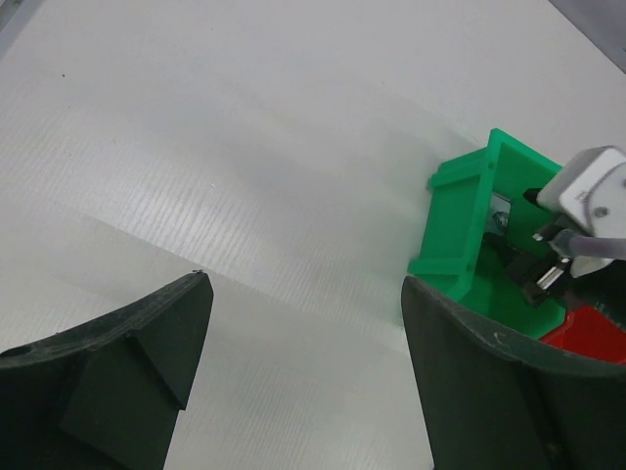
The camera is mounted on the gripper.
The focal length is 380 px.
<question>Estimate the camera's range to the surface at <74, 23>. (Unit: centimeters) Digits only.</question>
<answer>28.1</answer>
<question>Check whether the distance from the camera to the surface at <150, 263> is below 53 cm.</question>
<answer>yes</answer>
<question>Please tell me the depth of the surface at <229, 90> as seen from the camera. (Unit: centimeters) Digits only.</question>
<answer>31.9</answer>
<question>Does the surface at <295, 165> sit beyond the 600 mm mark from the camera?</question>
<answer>no</answer>
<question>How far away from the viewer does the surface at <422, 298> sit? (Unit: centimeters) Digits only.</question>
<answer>12.0</answer>
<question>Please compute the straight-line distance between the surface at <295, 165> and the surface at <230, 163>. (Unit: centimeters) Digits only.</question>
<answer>5.7</answer>
